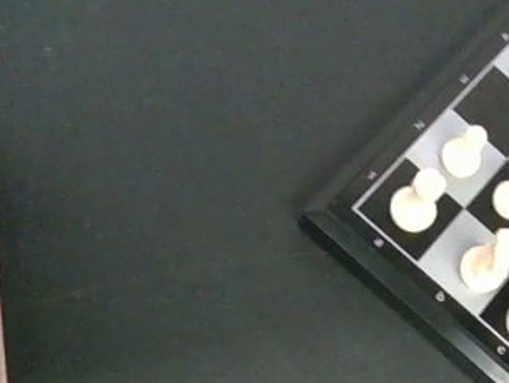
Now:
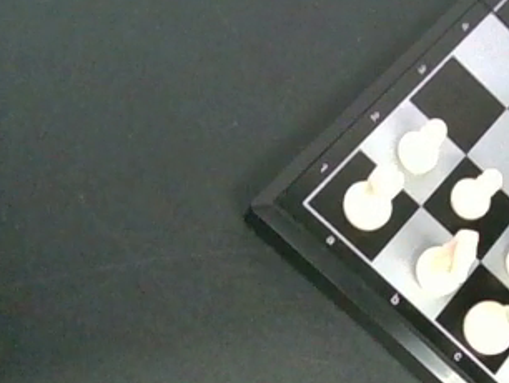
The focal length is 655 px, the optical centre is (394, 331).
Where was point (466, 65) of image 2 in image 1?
[507, 73]
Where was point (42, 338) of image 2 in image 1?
[121, 336]
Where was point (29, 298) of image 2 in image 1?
[109, 300]
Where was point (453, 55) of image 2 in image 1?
[493, 64]
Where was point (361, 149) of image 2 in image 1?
[406, 156]
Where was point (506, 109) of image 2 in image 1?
out of view
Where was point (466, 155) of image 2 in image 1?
[507, 159]
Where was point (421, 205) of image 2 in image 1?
[464, 207]
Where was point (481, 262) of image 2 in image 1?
out of view
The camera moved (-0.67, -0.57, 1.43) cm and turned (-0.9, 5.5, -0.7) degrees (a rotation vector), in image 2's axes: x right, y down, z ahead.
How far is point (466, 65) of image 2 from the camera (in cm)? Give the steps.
Same point in image 1: (507, 73)
Lens distortion: small
With the camera's turn undone = (507, 73) rotated by (0.9, -5.5, 0.7) degrees = (447, 65)
Parallax in x = 447 - 466 = -19 px
Pixels from centre = 447 - 394 = 53 px
Depth = (focal length · move right - pixels from centre · move ahead) / parallax = (655 · (-0.67) - 53 · 1.43) / (-19) = (-438.85 - 75.79) / (-19) = -514.64 / (-19) = 27.1 cm
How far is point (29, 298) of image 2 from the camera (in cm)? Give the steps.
Same point in image 1: (109, 300)
Lens distortion: small
With the camera's turn undone = (109, 300) rotated by (0.9, -5.5, 0.7) degrees = (31, 284)
Parallax in y = 284 - 298 = -14 px
Pixels from centre = 284 - 331 = -47 px
Depth = (focal length · move down - pixels from centre · move ahead) / parallax = (655 · (-0.57) - (-47) · 1.43) / (-14) = (-373.35 - (-67.21)) / (-14) = -306.14 / (-14) = 21.9 cm
